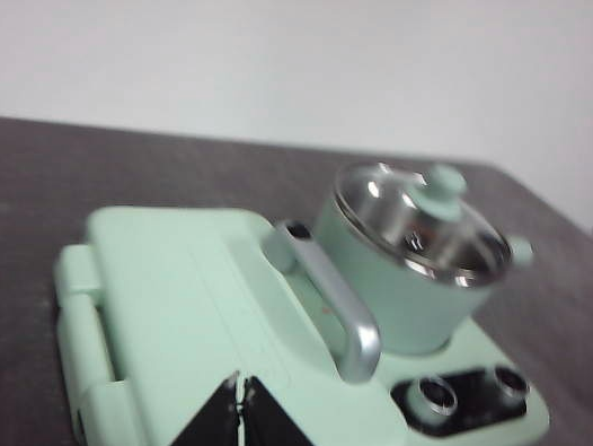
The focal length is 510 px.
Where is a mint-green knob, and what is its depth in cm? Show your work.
Pixel: (436, 198)
Edge pixels: (425, 212), (462, 176)
Size in pixels = sqrt((462 - 425)^2 + (212 - 176)^2) = 52 px
Real size ≈ 4.2 cm
Distance from the camera = focal length * real size / size in pixels = 510 * 4.2 / 52 = 41.2 cm
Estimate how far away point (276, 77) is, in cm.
75.5
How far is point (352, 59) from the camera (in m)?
0.782
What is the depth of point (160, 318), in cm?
33.4
